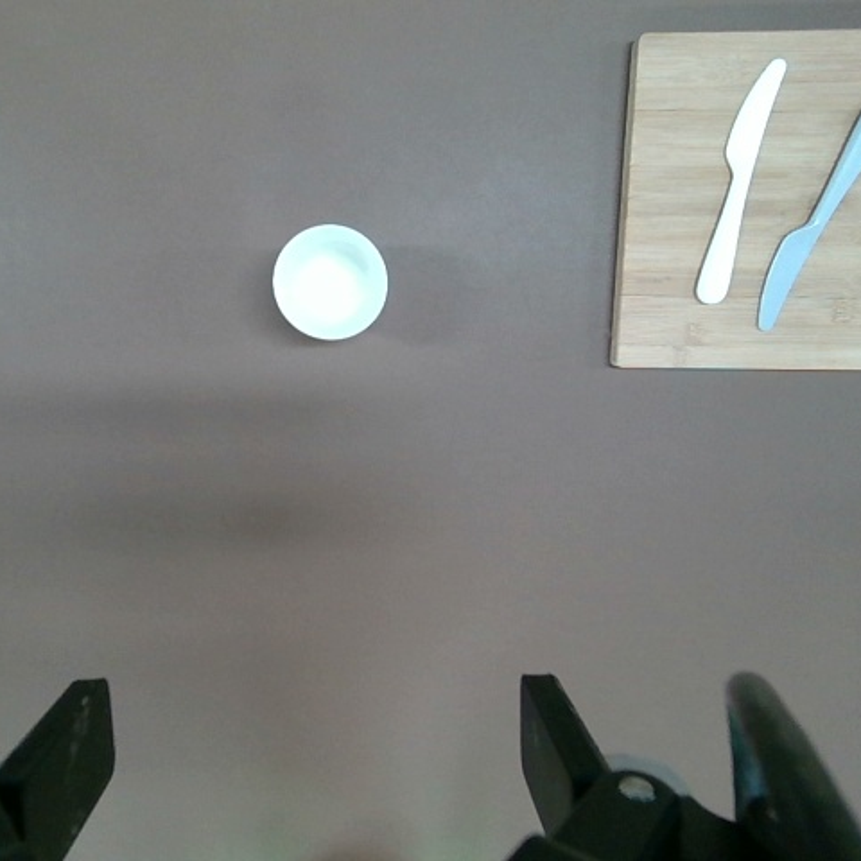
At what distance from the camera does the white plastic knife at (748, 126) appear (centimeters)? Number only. 49.4
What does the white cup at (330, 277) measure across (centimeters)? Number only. 7.6
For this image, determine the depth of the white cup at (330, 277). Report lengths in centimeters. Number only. 47.5
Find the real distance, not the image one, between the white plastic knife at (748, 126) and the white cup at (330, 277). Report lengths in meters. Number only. 0.321
